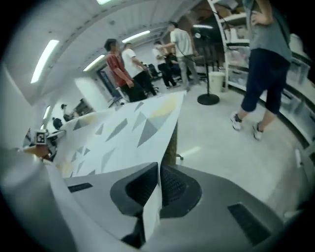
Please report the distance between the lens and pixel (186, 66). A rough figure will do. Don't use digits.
one hundred thirty-four centimetres
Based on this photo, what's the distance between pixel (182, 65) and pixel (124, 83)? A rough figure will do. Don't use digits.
one hundred twenty-seven centimetres
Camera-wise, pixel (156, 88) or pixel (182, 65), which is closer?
pixel (182, 65)
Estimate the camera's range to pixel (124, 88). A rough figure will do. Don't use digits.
one hundred thirteen centimetres
